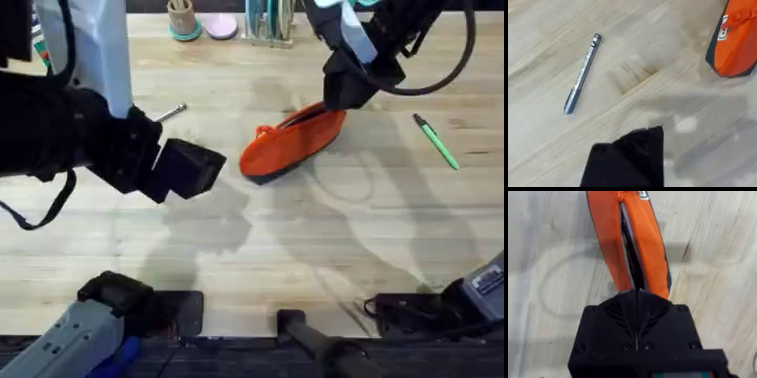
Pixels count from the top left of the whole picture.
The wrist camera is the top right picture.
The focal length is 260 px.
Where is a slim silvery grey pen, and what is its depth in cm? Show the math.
Location: (583, 73)
Edges: (566, 113), (598, 34)
Size in the image = √((598 - 566)² + (113 - 34)²) = 85 px
Actual size ≈ 14.3 cm
Distance from the camera = focal length × actual size / size in the image = 260 × 14.3 / 85 = 43.7 cm
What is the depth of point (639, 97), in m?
0.434
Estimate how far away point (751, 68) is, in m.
0.411
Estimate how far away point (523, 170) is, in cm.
44.3
